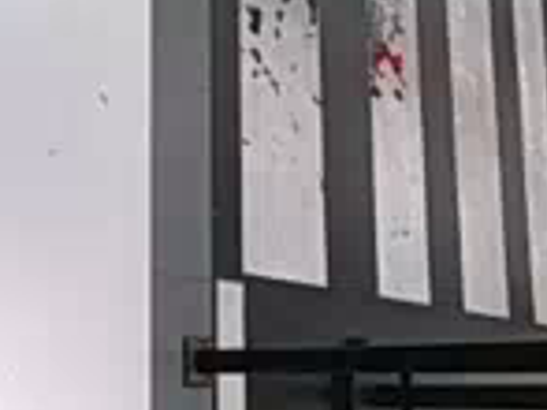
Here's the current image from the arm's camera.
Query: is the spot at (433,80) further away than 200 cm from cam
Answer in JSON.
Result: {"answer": true}
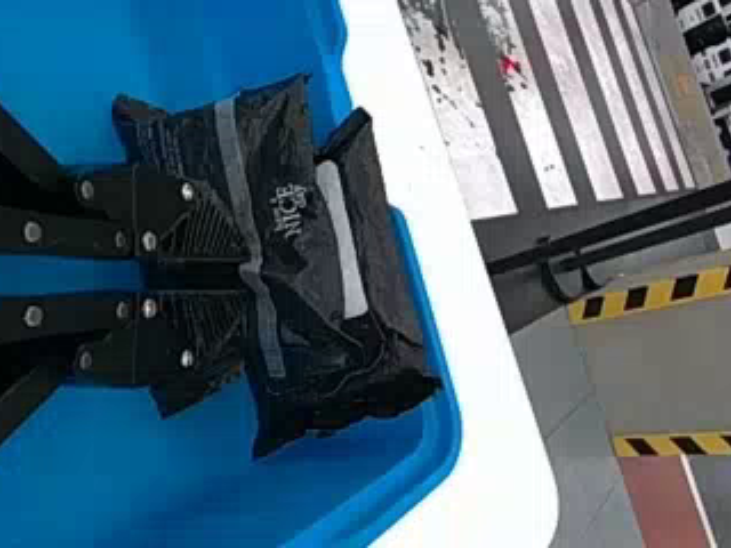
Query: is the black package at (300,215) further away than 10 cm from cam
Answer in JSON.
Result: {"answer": true}
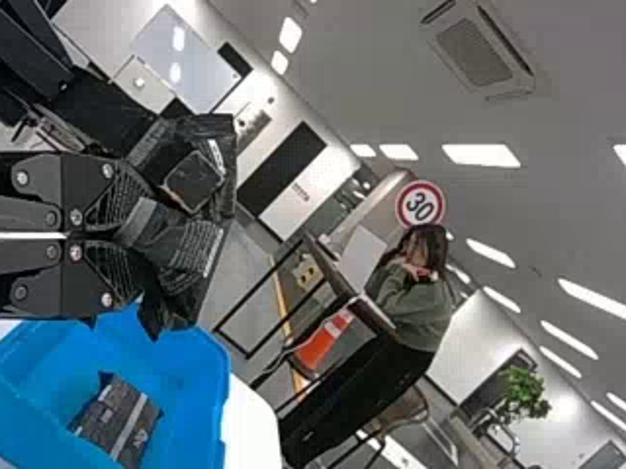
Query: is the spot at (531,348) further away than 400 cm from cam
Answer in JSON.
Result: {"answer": true}
